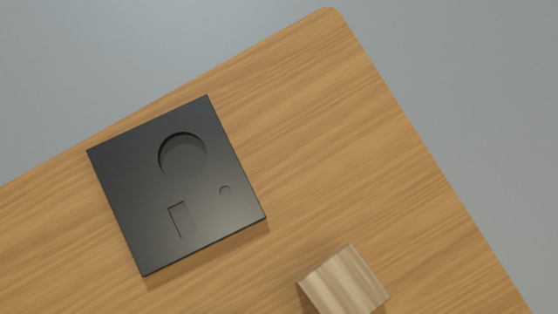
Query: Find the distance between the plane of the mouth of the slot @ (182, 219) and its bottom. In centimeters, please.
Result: 0.5 centimetres
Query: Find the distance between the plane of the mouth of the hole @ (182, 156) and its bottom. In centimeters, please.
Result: 0.9 centimetres
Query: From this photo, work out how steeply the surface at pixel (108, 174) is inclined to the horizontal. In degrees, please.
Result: 0 degrees
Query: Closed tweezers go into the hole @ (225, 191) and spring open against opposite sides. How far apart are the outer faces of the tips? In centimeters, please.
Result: 0.7 centimetres
